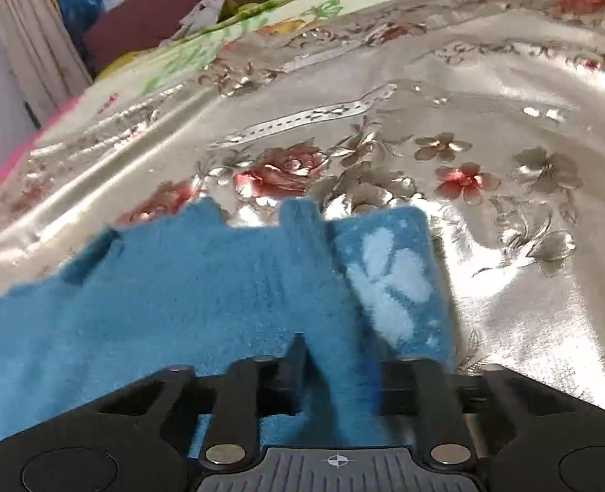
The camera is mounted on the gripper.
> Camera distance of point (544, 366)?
13.5 centimetres
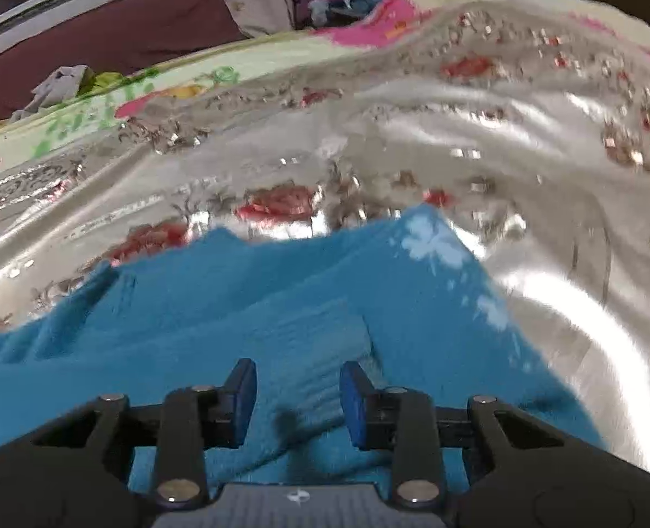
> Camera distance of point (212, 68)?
81.7 centimetres
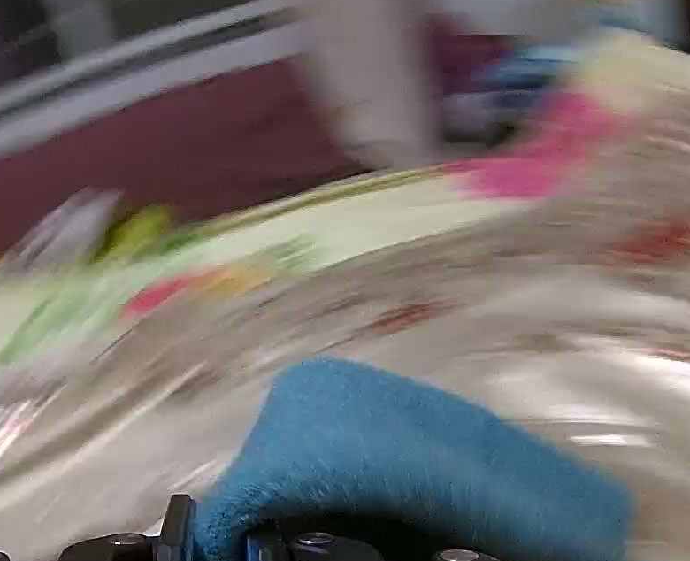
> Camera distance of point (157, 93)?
187.8 centimetres
